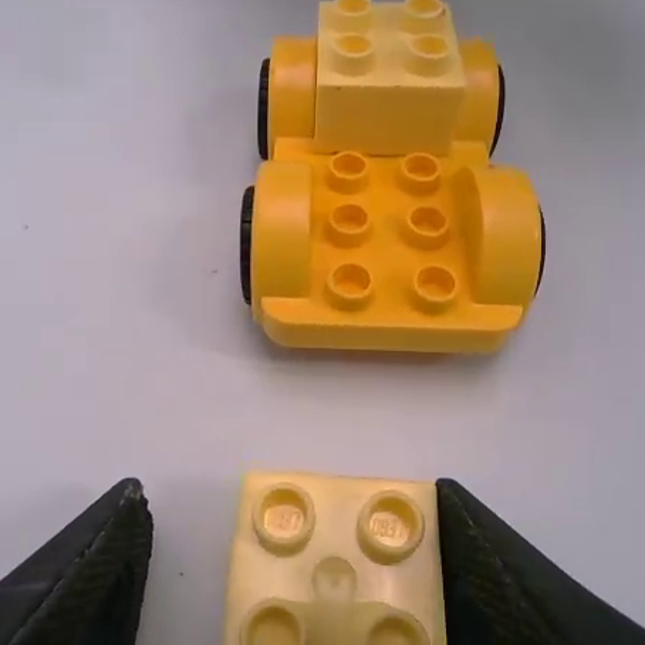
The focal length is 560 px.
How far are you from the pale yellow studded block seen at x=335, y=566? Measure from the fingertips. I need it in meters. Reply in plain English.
0.014 m away.

